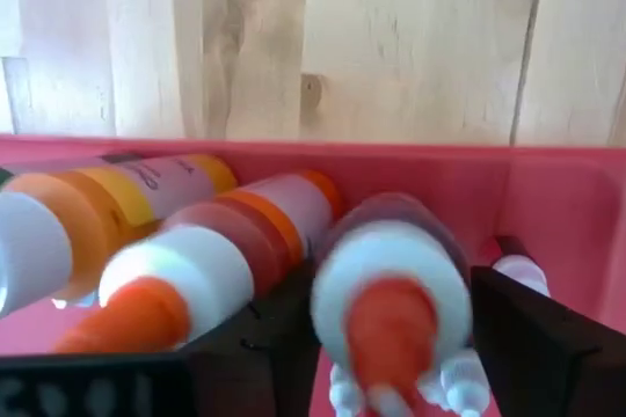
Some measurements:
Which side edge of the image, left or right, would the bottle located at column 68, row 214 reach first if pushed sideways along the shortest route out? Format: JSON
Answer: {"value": "left"}
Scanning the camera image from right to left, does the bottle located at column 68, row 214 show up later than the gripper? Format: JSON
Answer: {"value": "yes"}
